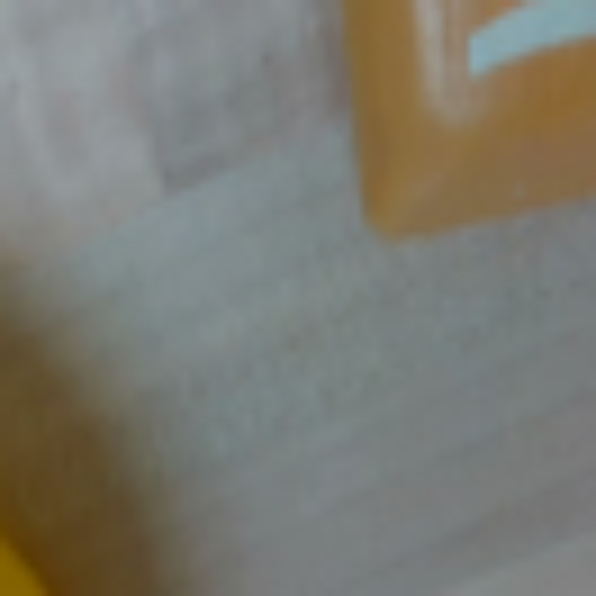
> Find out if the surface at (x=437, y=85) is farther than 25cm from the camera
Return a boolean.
false
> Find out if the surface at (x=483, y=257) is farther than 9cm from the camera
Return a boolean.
true
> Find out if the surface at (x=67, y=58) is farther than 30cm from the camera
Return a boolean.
false
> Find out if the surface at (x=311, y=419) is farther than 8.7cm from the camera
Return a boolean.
true
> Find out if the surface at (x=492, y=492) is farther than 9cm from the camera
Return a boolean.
true
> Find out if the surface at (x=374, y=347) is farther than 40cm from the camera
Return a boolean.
false
